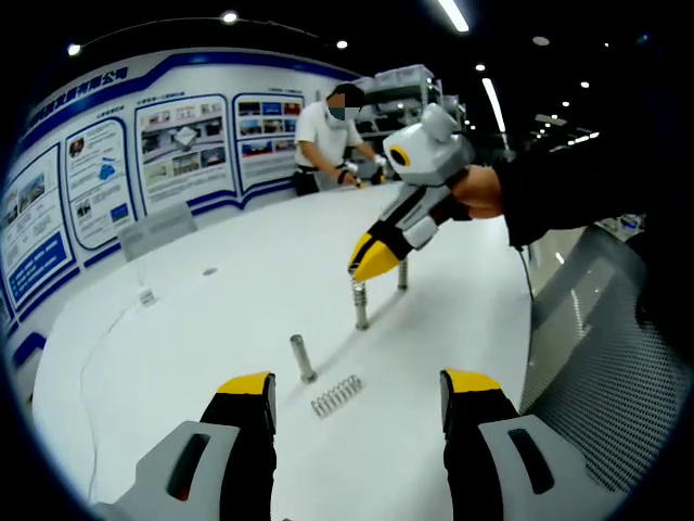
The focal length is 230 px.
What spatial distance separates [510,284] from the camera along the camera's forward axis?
0.331 m

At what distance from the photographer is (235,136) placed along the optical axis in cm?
184.3

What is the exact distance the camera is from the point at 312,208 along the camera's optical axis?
963 millimetres

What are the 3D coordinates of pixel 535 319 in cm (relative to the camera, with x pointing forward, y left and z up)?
(27.2, -28.9, -8.4)

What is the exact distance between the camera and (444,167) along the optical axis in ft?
0.643

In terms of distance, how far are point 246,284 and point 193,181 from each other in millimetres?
1989

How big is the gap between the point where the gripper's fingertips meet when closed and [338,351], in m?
0.142

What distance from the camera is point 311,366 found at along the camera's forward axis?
23.1cm

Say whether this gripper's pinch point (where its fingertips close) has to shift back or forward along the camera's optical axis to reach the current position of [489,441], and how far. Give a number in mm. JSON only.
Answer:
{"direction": "back", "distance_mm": 71}

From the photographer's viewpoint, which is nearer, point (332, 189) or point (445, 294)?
point (445, 294)

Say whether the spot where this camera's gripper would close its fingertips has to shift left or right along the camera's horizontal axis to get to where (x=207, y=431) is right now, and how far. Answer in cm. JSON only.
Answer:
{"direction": "left", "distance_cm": 5.2}

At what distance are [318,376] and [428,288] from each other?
219mm

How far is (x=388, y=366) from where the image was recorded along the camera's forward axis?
0.224 metres

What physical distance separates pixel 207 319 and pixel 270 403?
298 millimetres

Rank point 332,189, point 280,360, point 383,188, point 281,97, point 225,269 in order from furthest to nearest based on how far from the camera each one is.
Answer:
point 281,97, point 332,189, point 383,188, point 225,269, point 280,360

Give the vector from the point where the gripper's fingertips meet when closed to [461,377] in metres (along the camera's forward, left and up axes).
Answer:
(-0.027, -0.047, 0.007)

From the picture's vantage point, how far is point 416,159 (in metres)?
0.201

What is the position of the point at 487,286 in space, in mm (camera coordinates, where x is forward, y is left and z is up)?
(338, -226, -33)

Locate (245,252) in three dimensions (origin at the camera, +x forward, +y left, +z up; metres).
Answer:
(0.558, 0.282, 0.037)

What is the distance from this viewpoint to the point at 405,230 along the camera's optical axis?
0.213 metres

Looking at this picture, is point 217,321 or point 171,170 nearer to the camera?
point 217,321

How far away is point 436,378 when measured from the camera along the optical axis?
0.662 feet

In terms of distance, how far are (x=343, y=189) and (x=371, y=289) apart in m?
1.232

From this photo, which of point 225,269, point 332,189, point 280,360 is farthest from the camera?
point 332,189

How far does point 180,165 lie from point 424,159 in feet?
7.345

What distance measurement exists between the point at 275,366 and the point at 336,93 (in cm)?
146.8

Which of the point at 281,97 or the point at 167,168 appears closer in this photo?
the point at 167,168
